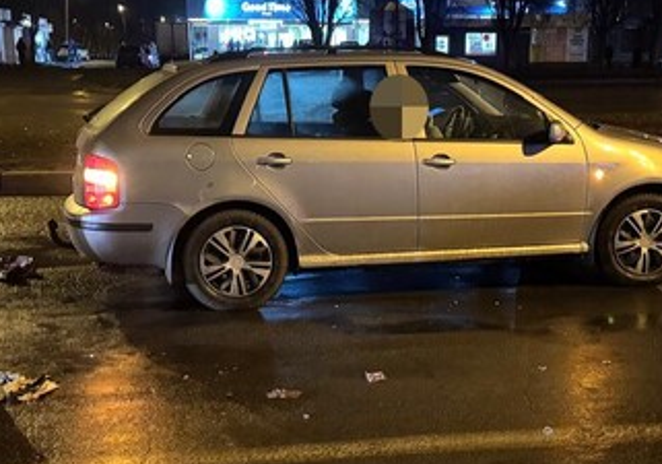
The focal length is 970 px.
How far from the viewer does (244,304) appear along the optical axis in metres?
6.10

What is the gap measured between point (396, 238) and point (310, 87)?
1117 mm

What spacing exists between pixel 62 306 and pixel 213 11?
4820 cm

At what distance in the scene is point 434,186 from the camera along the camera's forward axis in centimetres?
623

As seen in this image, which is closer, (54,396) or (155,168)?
(54,396)

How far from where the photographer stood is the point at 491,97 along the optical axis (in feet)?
21.8

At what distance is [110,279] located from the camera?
683 centimetres

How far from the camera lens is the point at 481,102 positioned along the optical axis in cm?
669

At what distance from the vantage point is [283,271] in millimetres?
6174

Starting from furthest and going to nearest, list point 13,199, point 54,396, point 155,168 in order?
point 13,199 > point 155,168 > point 54,396

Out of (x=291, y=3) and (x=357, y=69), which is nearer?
(x=357, y=69)

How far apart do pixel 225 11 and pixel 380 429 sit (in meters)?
50.2

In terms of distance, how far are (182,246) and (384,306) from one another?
4.44 feet

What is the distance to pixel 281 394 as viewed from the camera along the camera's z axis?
15.7 ft

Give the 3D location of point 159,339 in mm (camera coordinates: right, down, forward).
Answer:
(-990, 617, 5578)

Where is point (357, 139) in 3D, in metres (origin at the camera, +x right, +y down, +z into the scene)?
(0.17, -0.59, 6.16)

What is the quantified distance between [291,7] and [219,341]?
44.0 m

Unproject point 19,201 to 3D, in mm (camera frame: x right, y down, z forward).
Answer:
(-3278, -322, 9980)

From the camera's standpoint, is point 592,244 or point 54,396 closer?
point 54,396

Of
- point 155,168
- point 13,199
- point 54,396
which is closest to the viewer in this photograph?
point 54,396

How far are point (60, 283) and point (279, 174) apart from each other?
6.22 feet

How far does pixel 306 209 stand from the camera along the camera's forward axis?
6083 mm

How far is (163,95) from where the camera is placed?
235 inches
